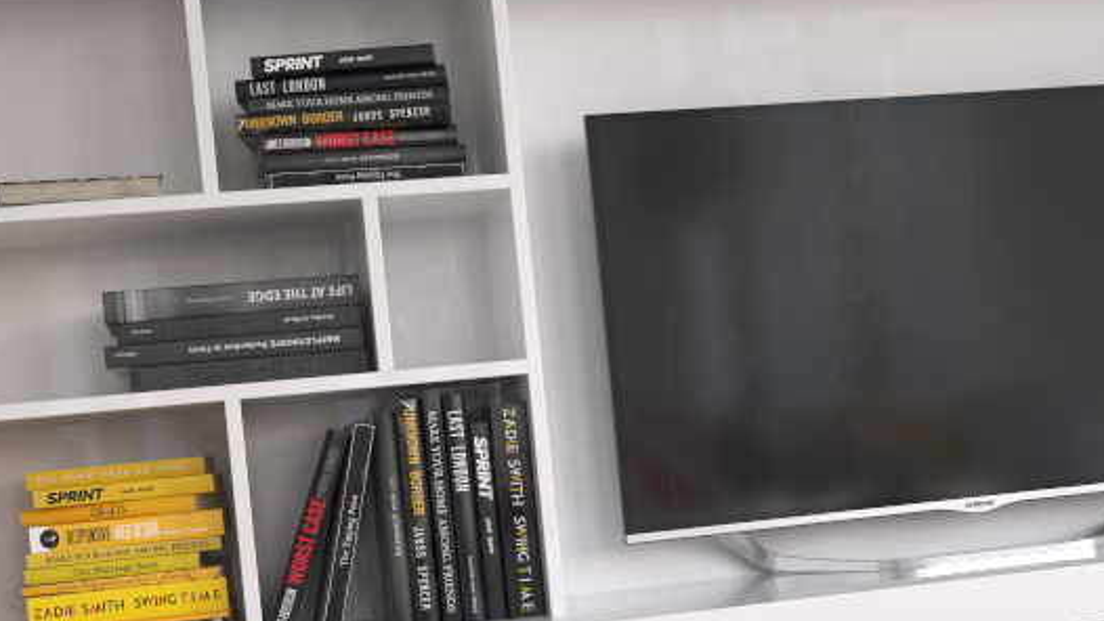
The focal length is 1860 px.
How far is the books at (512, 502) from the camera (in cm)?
266.0
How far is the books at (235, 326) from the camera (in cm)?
259.8
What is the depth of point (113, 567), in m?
2.539
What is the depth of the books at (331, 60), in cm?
260.4
